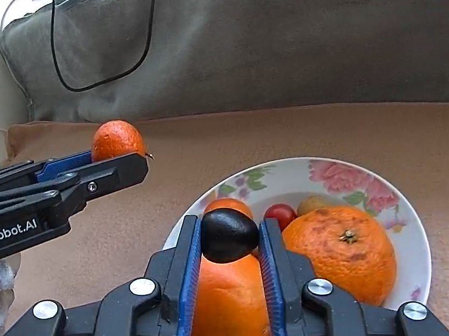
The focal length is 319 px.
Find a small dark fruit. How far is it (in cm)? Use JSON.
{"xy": [228, 236], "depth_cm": 11.7}
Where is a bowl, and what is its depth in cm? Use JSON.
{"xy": [412, 233], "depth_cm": 17.0}
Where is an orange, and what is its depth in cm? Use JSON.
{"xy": [117, 140], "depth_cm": 18.4}
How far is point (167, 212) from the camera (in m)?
0.288
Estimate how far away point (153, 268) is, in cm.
9.2
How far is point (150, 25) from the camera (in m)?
0.292
